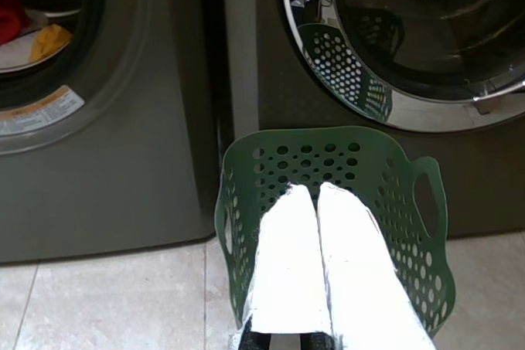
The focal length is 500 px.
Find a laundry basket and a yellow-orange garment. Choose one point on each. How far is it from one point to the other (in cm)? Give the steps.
Laundry basket: pixel (346, 155), depth ~ 83.4 cm
Yellow-orange garment: pixel (50, 38), depth ~ 85.5 cm
Offset in the image plane ~ 54.4 cm
Depth offset = 85.5 - 83.4 = 2.1 cm
Total distance = sqrt(offset in the image plane**2 + depth offset**2) = sqrt(54.4**2 + 2.1**2) = 54.4 cm
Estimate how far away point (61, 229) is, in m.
0.93
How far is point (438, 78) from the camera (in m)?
0.76
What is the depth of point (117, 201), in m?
0.90
